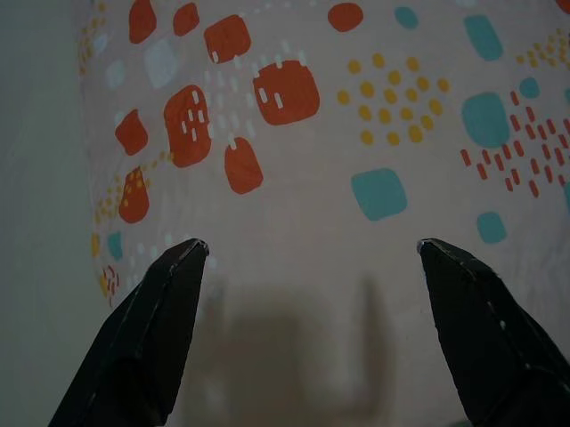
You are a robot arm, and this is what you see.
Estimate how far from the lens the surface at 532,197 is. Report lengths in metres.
Around 0.198 metres.

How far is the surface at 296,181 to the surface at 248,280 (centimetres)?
Around 5.8 centimetres.

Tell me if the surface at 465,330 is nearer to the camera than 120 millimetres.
Yes.

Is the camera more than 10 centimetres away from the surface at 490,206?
Yes.

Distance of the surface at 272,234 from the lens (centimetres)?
Around 19.0 centimetres.

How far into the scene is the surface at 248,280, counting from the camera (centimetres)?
Around 19.0 centimetres.

